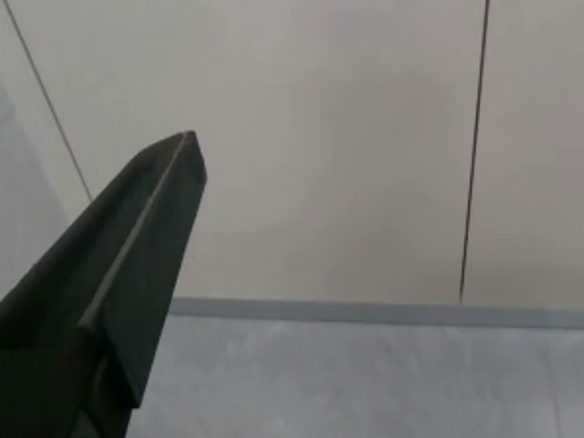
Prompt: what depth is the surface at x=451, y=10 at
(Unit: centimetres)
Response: Roughly 49.3 centimetres.

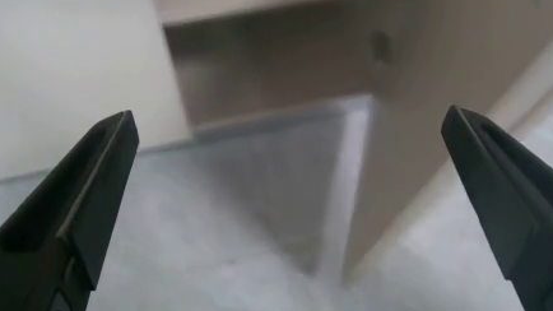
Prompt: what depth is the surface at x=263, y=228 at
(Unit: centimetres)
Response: Roughly 85.7 centimetres.

